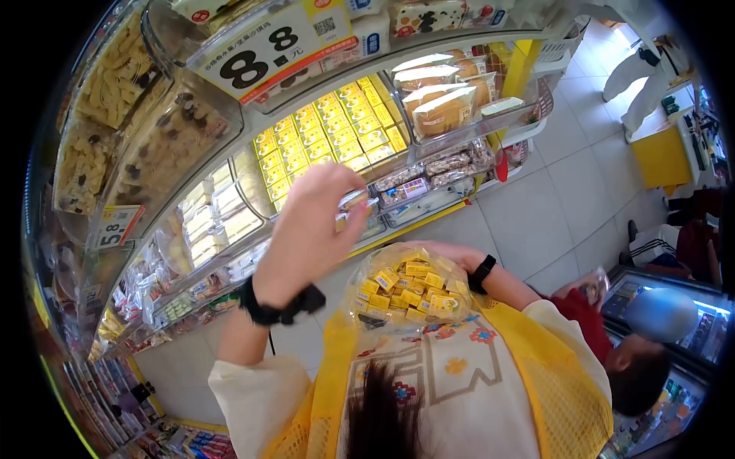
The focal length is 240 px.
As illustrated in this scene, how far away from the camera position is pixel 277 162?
0.344m

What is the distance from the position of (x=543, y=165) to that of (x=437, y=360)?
1.556 meters

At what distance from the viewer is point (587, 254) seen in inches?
49.89

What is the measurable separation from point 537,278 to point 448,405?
154.3cm

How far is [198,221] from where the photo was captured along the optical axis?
360mm

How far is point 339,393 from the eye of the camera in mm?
209

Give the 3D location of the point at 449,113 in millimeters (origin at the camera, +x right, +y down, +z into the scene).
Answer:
(87, -160, 257)

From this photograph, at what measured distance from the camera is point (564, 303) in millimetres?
513

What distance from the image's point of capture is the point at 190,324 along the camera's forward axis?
35.67 inches

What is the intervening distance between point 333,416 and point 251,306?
0.144 m

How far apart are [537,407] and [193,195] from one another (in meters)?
0.616

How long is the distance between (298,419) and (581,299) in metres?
0.811

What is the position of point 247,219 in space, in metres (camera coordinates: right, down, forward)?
(-0.222, -0.035, 0.350)

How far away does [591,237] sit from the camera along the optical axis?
4.117 feet

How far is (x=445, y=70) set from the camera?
24.7 centimetres

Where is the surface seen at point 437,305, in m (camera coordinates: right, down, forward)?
(0.072, 0.082, 0.283)

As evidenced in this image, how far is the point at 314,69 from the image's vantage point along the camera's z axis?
0.446ft
